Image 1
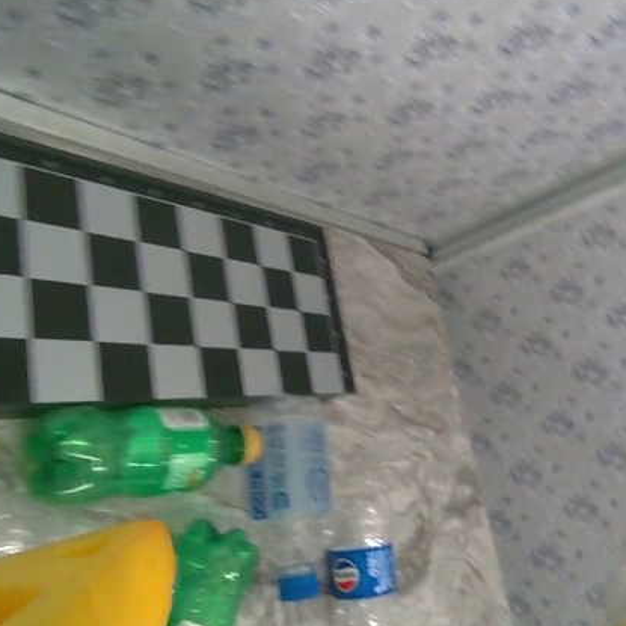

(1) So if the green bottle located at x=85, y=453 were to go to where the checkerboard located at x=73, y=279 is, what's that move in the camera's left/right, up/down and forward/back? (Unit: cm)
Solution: left by 2.9, then up by 10.6, then forward by 4.0
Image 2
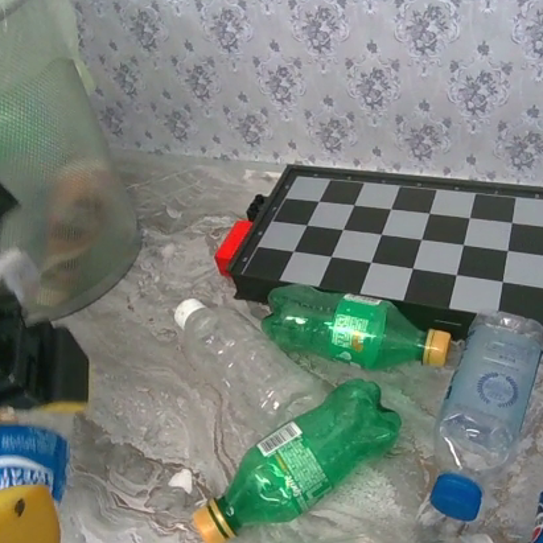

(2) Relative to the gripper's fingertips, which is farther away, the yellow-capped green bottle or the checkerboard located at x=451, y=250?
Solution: checkerboard
